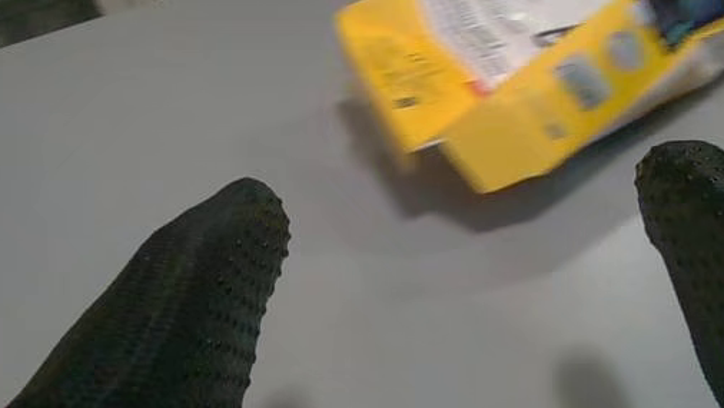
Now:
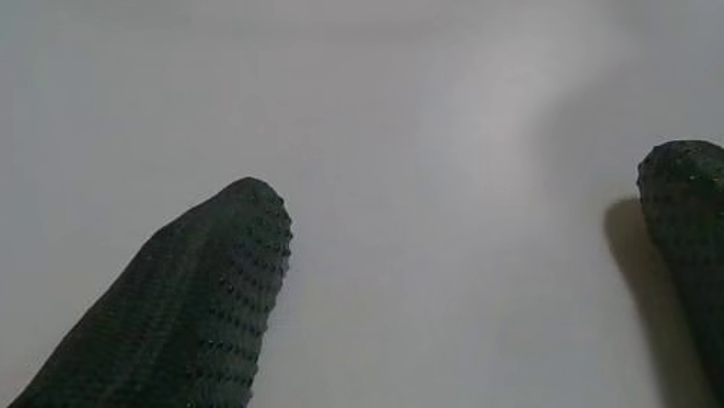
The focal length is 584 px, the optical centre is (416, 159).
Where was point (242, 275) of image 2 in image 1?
on the gripper
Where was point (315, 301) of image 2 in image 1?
out of view
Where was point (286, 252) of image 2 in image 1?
on the gripper
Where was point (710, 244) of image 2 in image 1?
on the gripper
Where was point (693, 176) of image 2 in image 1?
on the gripper
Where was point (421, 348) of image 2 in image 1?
out of view
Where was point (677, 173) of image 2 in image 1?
on the gripper
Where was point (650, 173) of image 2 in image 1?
on the gripper
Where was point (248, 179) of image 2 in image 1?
on the gripper
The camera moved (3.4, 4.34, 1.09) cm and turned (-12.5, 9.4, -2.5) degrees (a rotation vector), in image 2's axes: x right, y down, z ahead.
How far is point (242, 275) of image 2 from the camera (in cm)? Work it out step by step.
In image 1: it moves with the camera, so can't triangulate
Depth ≈ 8.0 cm
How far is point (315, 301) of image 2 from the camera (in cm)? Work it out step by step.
In image 1: out of view, so can't triangulate
Depth ≈ 10.0 cm
